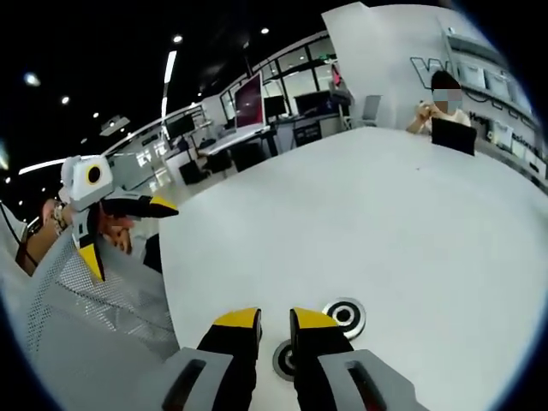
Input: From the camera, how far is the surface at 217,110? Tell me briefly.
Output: About 4.19 metres.
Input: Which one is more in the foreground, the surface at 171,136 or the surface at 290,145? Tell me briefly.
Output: Looks like the surface at 290,145.
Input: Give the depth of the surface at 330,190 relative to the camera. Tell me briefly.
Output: Around 0.36 metres.
